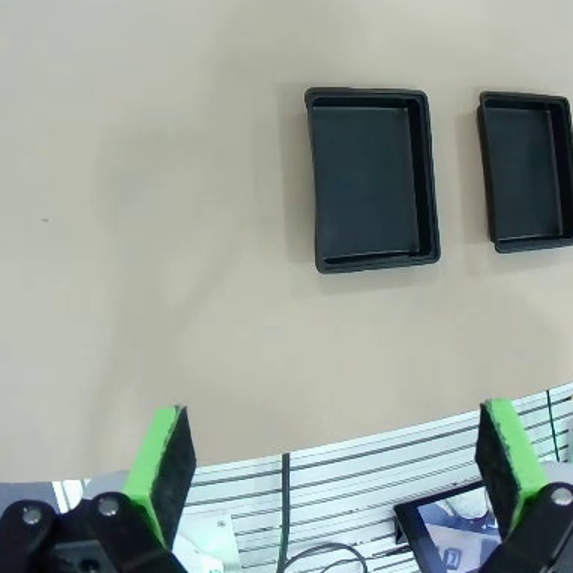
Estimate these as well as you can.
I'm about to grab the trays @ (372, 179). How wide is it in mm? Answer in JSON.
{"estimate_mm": 132}
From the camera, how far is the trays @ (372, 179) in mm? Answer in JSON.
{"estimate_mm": 588}
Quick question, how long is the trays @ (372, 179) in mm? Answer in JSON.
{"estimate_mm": 191}
